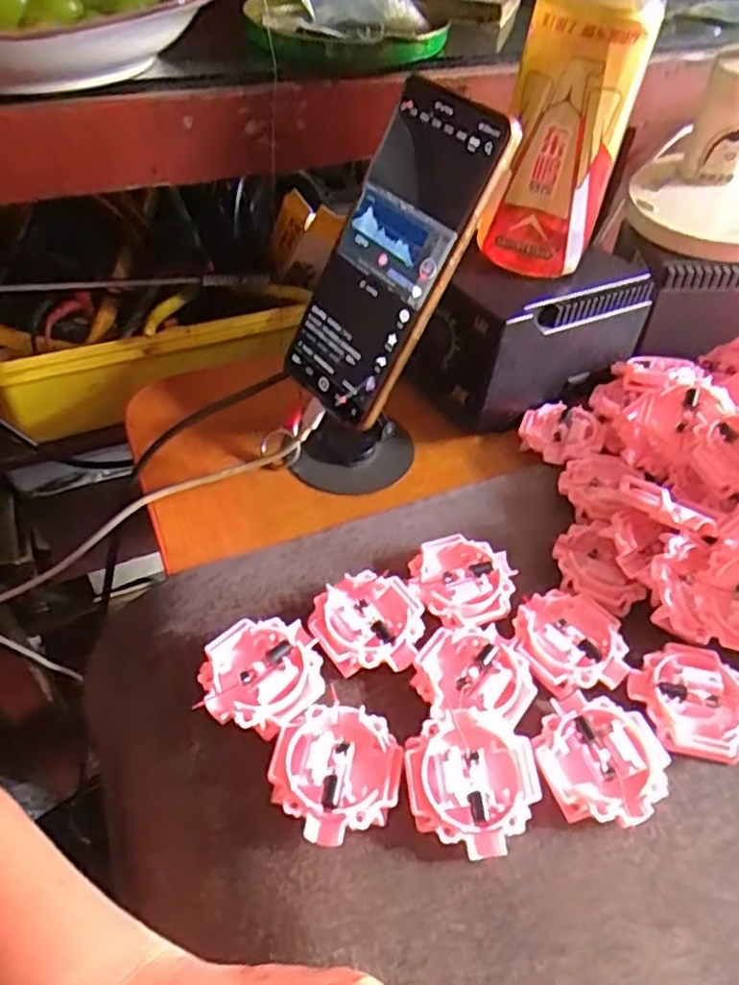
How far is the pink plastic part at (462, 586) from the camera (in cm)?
35.9
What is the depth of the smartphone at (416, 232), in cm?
35.8
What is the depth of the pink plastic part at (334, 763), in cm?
28.7
